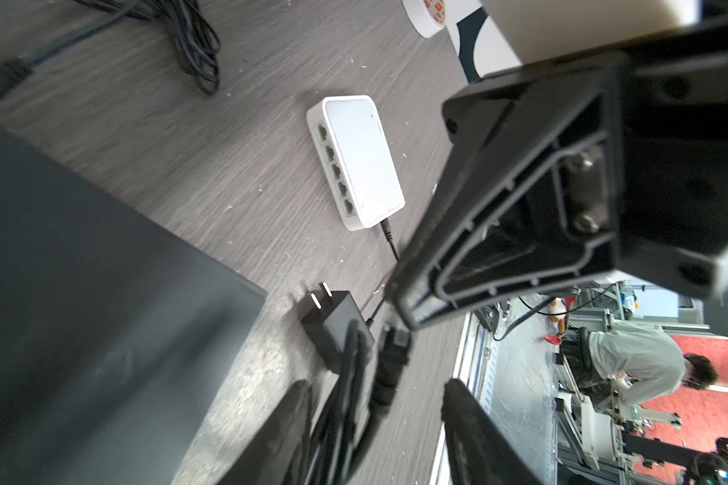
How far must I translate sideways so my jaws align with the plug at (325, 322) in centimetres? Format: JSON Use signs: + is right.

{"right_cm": -3.2}

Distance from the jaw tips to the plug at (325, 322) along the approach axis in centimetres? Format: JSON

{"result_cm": 8.6}

